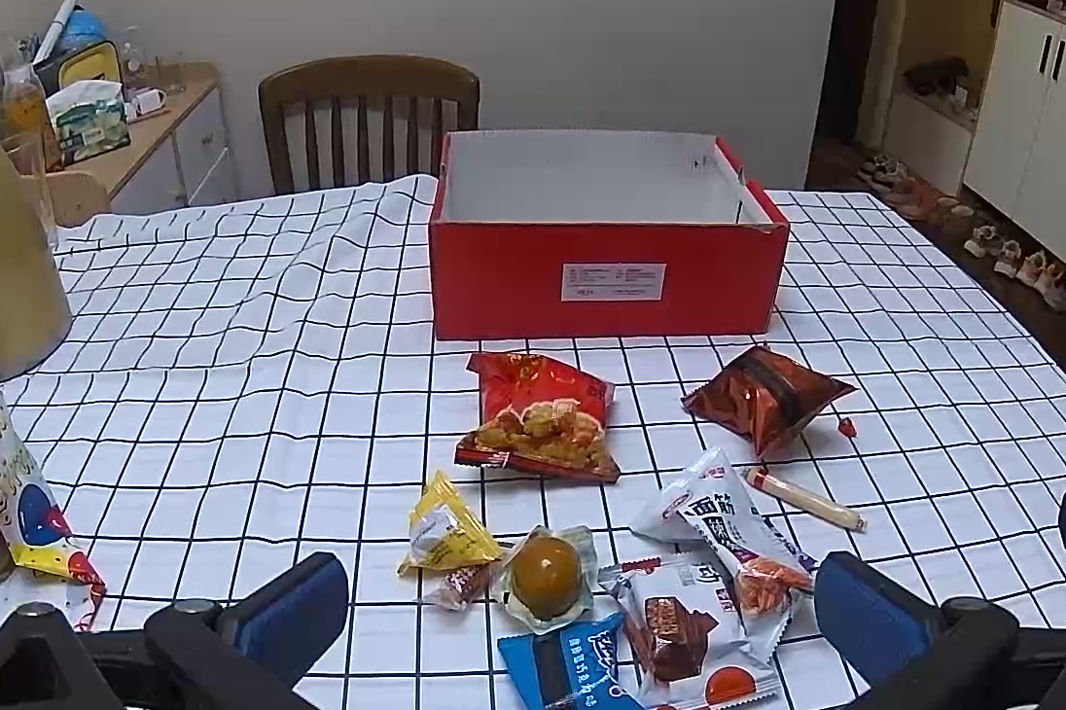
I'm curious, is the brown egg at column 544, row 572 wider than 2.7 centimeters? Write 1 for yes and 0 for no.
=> 1
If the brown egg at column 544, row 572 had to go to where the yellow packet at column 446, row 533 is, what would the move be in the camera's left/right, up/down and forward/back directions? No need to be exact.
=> 5 centimeters left / 2 centimeters up / 1 centimeter forward.
